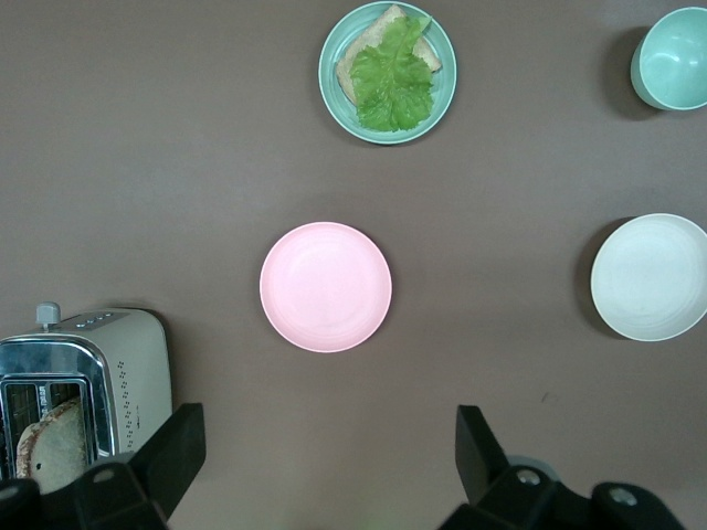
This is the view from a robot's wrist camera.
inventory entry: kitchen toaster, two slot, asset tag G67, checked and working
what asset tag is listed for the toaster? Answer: asset tag G67
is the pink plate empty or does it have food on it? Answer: the pink plate is empty.
For this image, determine the depth of pixel 162,493. I need it in centimeters. Reply in plain English. Answer: I'd estimate 11.9 centimetres.
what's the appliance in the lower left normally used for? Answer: toasting bread
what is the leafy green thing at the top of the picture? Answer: lettuce
